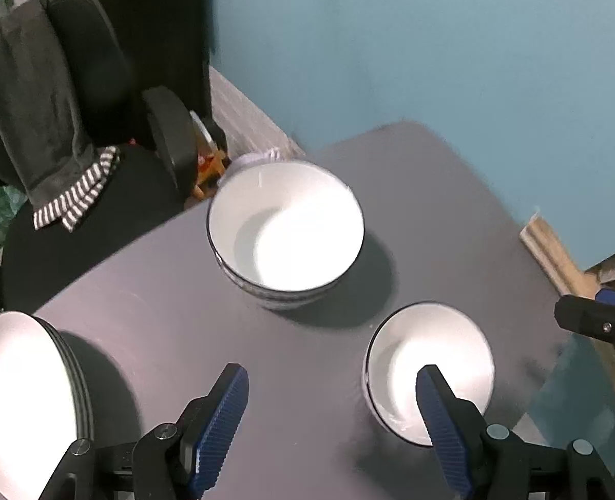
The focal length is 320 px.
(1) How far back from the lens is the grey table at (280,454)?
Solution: Approximately 20.9 centimetres.
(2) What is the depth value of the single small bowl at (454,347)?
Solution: Maybe 23.4 centimetres.
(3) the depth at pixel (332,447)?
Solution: Roughly 21.5 centimetres.
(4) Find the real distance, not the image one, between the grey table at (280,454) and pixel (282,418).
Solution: The distance is about 3.0 centimetres.
